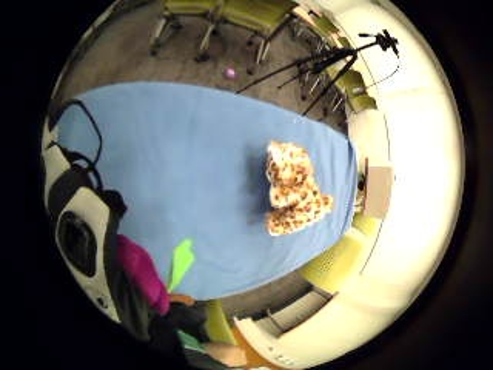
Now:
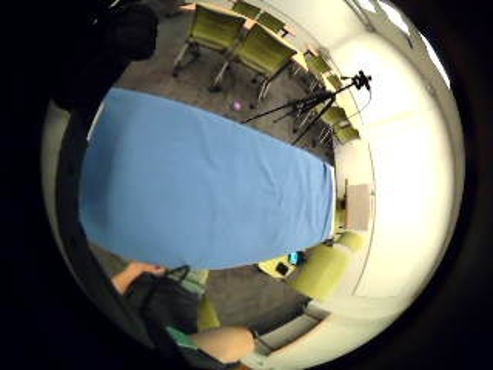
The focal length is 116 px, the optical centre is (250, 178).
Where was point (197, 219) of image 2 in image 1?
[167, 259]
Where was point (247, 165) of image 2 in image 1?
[235, 159]
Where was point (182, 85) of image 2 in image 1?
[164, 62]
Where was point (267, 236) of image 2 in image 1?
[275, 256]
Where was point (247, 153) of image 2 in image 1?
[233, 135]
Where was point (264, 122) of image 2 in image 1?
[266, 89]
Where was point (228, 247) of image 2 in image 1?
[221, 279]
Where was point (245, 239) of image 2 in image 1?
[244, 267]
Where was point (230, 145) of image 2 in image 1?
[198, 127]
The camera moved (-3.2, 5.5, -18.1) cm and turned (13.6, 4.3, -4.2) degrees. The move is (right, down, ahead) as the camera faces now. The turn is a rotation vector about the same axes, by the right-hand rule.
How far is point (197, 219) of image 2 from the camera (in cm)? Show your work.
Match in image 1: (167, 259)
Lens distortion: too large to triangulate
Depth by eye ≈ 28.4 cm
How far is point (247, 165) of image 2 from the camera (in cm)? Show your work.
Match in image 1: (235, 159)
Lens distortion: small
Without the rotation = (235, 159) rotated by (-13.6, -4.3, 4.2) degrees = (227, 185)
Parallax in x = 227 − 247 = -20 px
Pixels from centre = 227 − 250 = -23 px
Depth = (focal length × move right − pixels from centre × move ahead) / parallax = (116 × (-3.2) − (-23) × (-18.1)) / (-20) = (-371.2 − 416.3) / (-20) = -787.5 / (-20) = 39.4 cm
